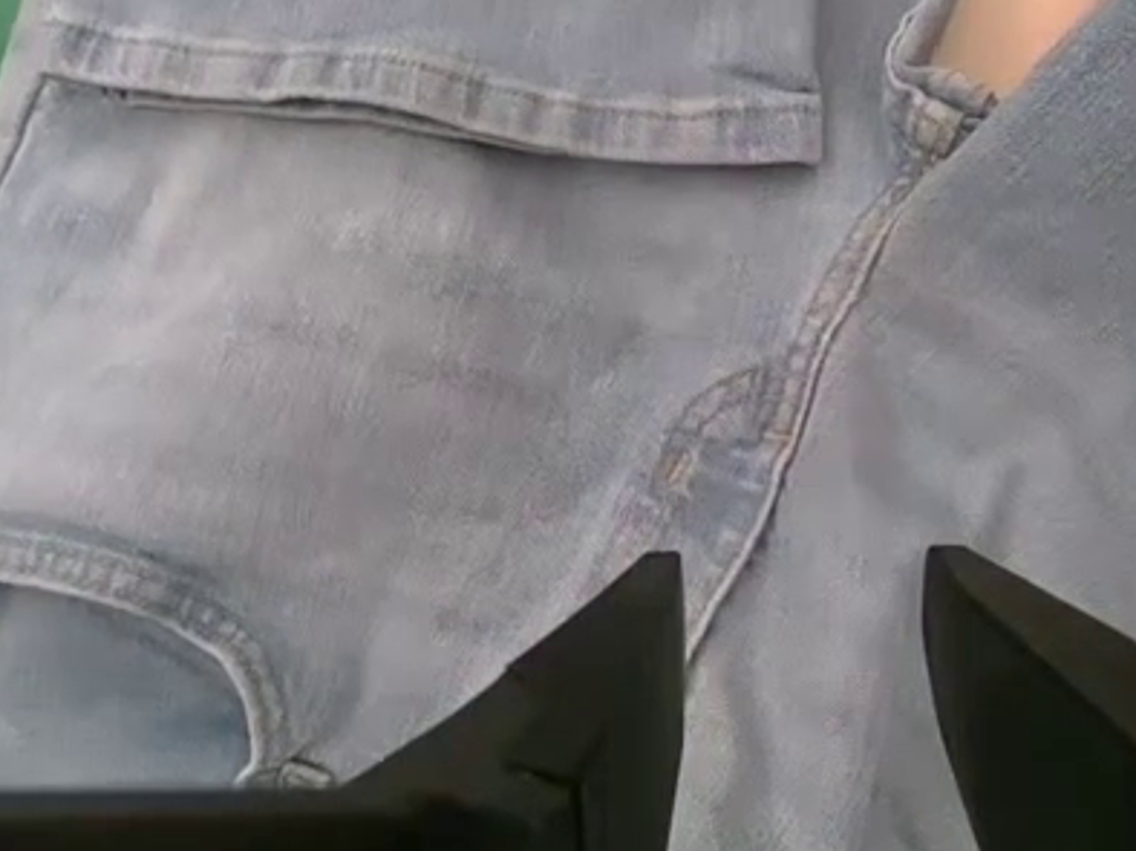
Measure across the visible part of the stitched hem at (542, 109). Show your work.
Actual span ~ 21.1 cm
Edges: (50, 60), (818, 137)
Apparent span = sqrt((818 - 50)**2 + (137 - 60)**2) = 772 px
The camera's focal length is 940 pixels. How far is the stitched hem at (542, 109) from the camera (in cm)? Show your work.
Distance from the camera = focal length * actual span / apparent span = 940 * 21.1 / 772 = 25.7 cm
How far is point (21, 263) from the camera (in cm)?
25.0
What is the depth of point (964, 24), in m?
0.253
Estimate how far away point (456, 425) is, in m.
0.243
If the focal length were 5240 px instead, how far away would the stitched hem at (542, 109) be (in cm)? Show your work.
Distance from the camera = focal length * actual span / apparent span = 5240 * 21.1 / 772 = 143.2 cm
